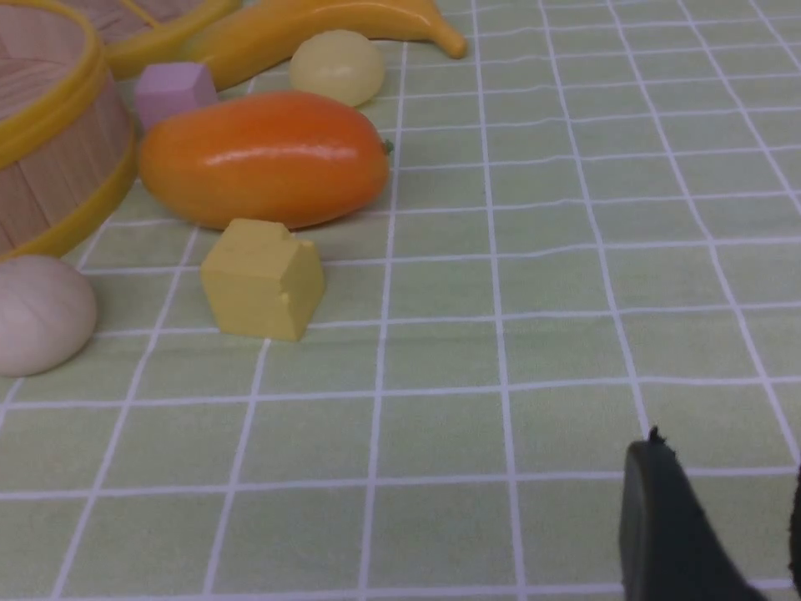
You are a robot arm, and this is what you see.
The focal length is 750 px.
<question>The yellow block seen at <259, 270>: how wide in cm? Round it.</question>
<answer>About 5 cm</answer>
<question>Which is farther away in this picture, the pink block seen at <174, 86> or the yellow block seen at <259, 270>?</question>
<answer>The pink block</answer>
